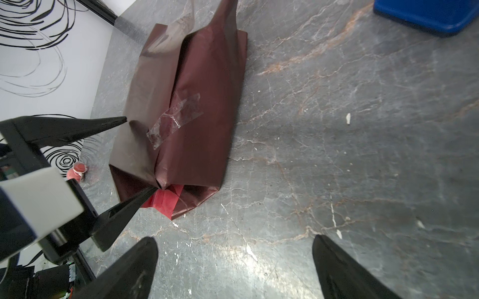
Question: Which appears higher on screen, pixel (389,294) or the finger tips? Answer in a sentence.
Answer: In the image, the finger tips appear higher than pixel (389,294).

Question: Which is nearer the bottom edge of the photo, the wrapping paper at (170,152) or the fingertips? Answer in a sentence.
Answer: The fingertips are closer to the bottom edge than the wrapping paper at (170,152).

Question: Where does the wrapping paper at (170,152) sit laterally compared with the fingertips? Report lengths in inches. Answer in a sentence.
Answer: The off-center distance of the wrapping paper at (170,152) from the gripper centerline is 2.3 in left.

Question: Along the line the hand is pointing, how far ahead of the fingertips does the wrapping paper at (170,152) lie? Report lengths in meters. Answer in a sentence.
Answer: The axial distance from the jaws to the wrapping paper at (170,152) is 0.072 m.

